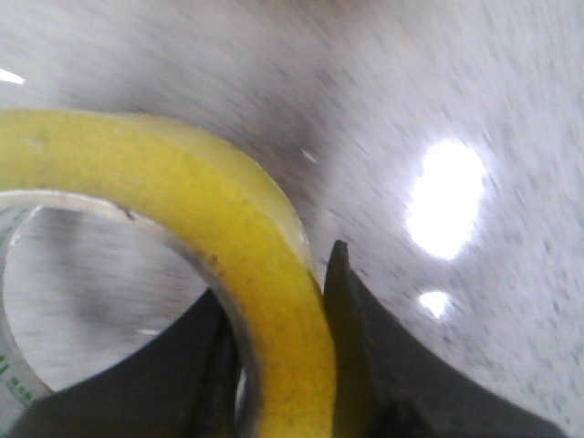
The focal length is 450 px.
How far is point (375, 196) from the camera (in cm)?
17.8
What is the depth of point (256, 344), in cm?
9.2
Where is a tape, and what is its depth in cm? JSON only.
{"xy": [162, 169], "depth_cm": 8.6}
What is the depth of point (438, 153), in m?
0.173
